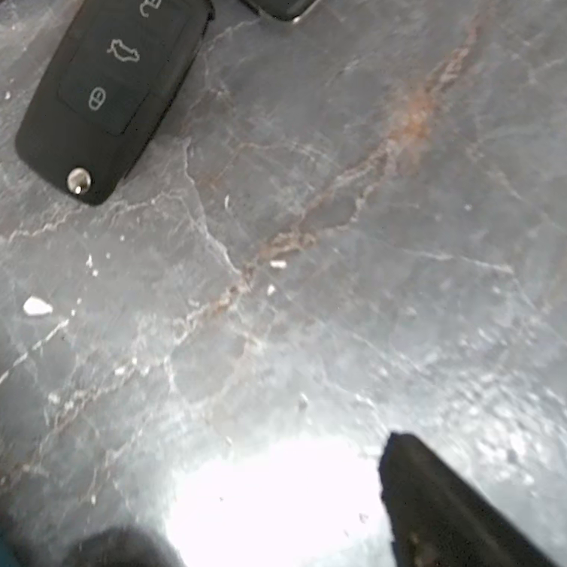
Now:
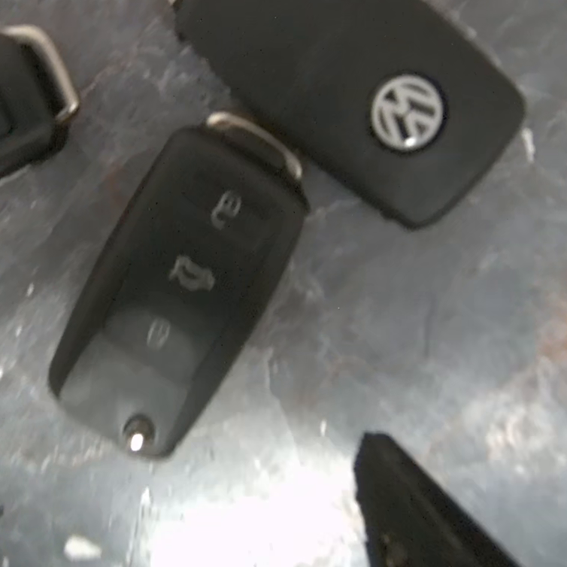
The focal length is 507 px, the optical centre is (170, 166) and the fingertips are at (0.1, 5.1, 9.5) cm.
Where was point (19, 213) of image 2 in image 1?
[2, 34]
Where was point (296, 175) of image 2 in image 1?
out of view
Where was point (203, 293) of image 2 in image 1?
[132, 64]
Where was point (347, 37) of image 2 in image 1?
out of view
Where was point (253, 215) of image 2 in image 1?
[170, 8]
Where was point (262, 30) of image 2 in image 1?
out of view
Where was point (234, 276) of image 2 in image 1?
[154, 53]
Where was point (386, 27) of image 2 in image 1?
out of view
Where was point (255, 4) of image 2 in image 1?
out of view
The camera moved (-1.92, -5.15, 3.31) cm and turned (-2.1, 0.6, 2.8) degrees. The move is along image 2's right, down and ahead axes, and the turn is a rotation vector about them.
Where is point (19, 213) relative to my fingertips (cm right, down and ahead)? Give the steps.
Match in image 1: (2, 34)
Lens distortion: small, but non-square pixels can throw off triangulation
Depth ≈ 12.1 cm
Right of the camera = (x - centre x) × depth / focal length = (19 - 170) × 12.1 / 507 = -3.6 cm
Down from the camera = (y - centre y) × depth / focal length = (213 - 166) × 12.1 / 507 = 1.1 cm
From the fingertips = (right, down, depth) - fingertips = (-3.6, 1.1, 12.1) - (0.1, 5.1, 9.5) = (-3.7, -4.0, 2.6) cm
Would closing now pinch that exact spot? no
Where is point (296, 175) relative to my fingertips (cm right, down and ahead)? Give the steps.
Match in image 1: out of view, so can't triangulate
Depth ≈ 10.1 cm
Right of the camera = (x - centre x) × depth / focal length = (296 - 170) × 10.1 / 507 = 2.5 cm
Down from the camera = (y - centre y) × depth / focal length = (175 - 166) × 10.1 / 507 = 0.2 cm
From the fingertips = (right, down, depth) - fingertips = (2.5, 0.2, 10.1) - (0.1, 5.1, 9.5) = (2.4, -4.9, 0.6) cm
Would closing now pinch that exact spot? no
